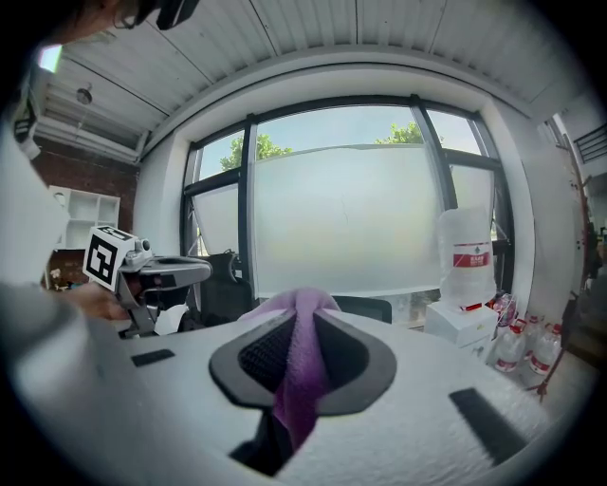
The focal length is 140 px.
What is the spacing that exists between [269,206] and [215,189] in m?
0.718

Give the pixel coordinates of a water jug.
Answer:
[465,261]

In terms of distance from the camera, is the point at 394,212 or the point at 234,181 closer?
the point at 394,212

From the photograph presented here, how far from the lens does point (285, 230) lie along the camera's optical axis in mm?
1209

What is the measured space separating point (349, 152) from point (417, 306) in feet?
4.936

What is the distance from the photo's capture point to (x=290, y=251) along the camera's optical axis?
47.13 inches

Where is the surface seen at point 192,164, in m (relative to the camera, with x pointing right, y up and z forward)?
(-1.467, 0.976, 1.454)

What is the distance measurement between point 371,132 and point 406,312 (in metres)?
1.691

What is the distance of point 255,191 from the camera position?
1279mm

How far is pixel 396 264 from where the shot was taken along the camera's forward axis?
3.298ft

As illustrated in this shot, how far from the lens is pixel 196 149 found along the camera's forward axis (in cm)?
148.4

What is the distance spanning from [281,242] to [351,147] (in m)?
1.030

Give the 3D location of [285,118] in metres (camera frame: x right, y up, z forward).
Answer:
(-0.210, 1.291, 1.247)

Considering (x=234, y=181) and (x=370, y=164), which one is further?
(x=234, y=181)

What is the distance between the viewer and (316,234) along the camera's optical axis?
1148 mm

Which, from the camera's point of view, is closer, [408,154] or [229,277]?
[229,277]

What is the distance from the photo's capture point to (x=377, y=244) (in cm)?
104.0

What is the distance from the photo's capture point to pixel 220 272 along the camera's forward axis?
2.574ft
